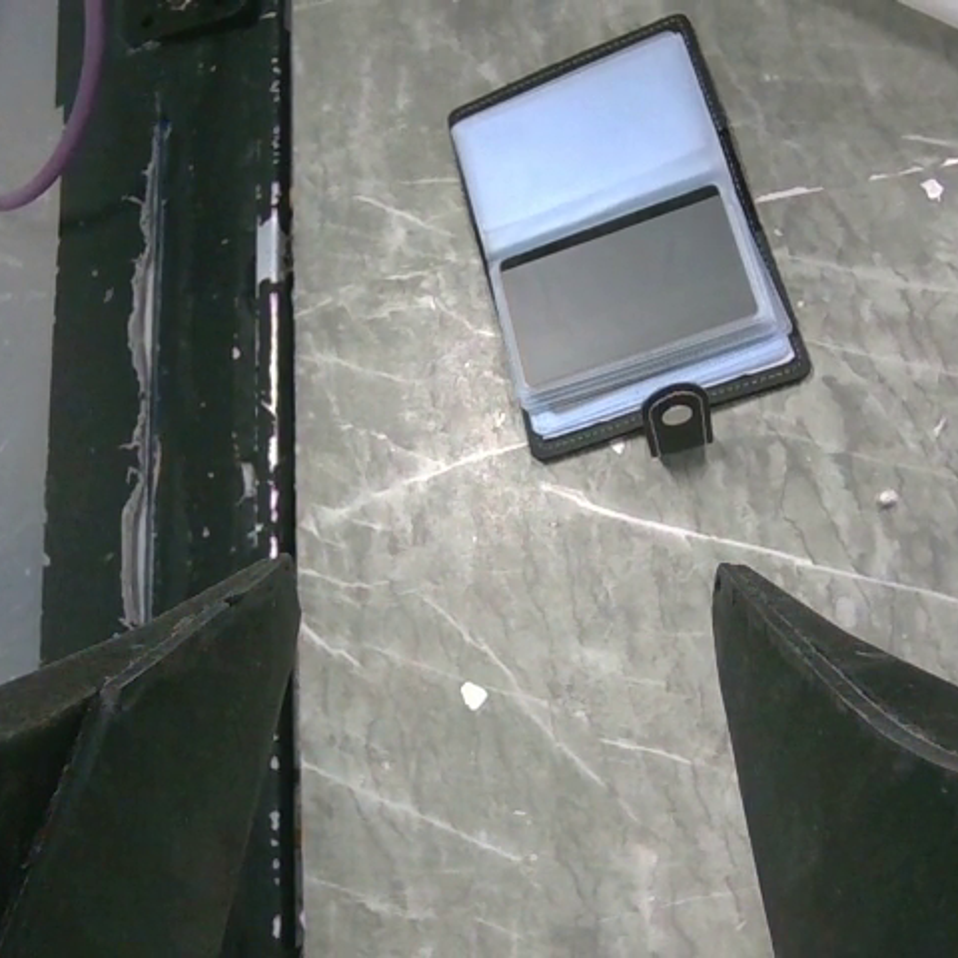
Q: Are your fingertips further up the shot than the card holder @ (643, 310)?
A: no
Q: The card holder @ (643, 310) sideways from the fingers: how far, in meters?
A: right by 0.045 meters
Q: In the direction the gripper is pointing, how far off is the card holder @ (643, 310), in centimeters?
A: about 16.3 centimeters
